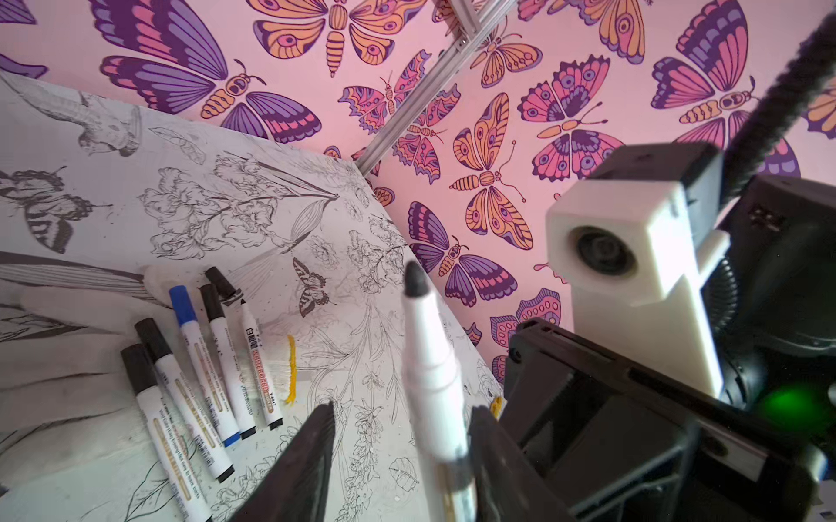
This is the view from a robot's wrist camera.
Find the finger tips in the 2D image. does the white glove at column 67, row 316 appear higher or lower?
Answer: higher
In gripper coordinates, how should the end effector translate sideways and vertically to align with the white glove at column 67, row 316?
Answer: left: 250 mm, down: 48 mm
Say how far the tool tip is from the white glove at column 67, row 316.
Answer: 278 mm
